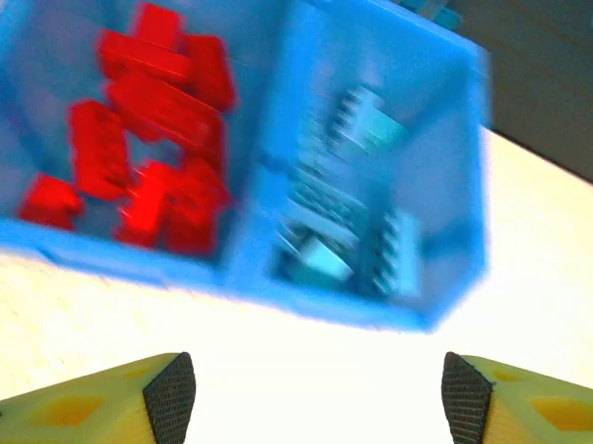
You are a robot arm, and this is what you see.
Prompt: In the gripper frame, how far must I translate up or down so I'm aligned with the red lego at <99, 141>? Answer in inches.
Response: A correction of 0.4 inches up.

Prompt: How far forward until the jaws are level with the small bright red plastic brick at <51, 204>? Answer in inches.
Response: About 5.9 inches, forward only.

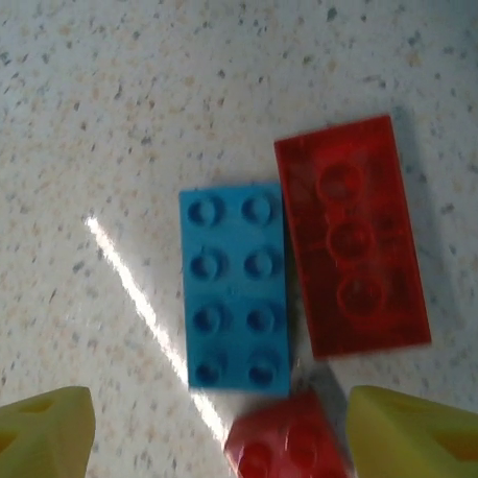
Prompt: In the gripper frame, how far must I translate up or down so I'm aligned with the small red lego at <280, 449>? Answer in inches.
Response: A correction of 1.4 inches down.

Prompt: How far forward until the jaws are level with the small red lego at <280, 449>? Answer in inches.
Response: About 0.6 inches, forward only.

